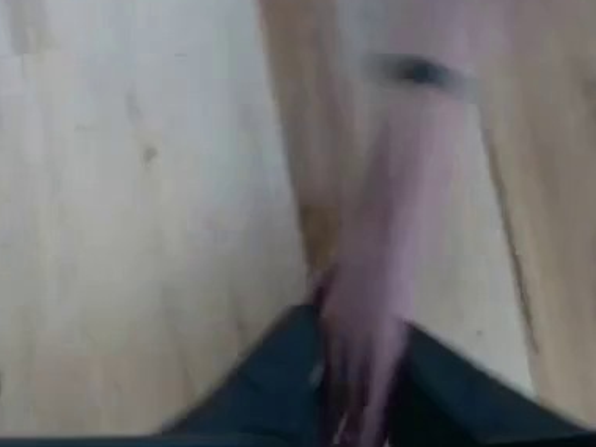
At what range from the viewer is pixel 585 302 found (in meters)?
0.094

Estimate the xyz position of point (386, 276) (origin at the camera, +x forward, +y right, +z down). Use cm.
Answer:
(8.3, 1.4, 0.9)

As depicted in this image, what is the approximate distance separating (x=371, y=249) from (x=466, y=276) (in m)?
0.017

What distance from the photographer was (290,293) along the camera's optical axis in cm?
8.8

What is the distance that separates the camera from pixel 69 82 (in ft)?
0.300

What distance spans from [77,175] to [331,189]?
0.046 m

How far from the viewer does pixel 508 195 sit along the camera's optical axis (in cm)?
8.7

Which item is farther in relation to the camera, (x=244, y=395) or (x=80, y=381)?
(x=80, y=381)

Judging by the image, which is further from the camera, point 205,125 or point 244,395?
point 205,125

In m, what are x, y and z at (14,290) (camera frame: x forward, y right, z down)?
(0.093, -0.052, 0.012)

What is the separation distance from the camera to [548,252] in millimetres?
90

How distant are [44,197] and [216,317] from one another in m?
0.038

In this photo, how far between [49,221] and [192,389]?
41mm

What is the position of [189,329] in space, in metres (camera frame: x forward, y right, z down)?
(0.093, -0.020, 0.020)

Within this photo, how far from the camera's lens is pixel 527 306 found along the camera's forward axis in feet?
0.294

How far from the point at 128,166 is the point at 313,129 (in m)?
0.034

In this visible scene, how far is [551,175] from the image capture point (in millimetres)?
89

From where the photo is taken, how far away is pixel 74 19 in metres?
0.091

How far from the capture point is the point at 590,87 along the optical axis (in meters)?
0.090

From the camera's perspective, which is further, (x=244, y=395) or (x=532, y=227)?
(x=532, y=227)
